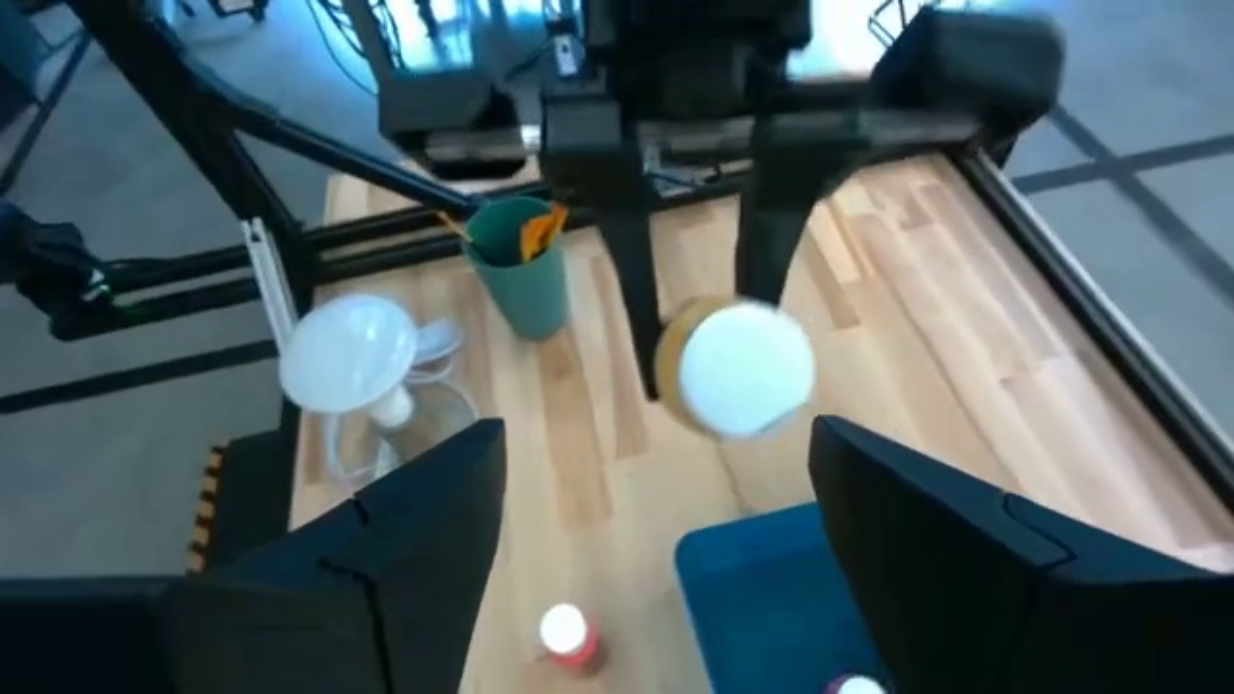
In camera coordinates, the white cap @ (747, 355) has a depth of 0.122 m.
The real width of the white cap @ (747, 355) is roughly 0.027 m.
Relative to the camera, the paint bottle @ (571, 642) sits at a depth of 0.368 m.
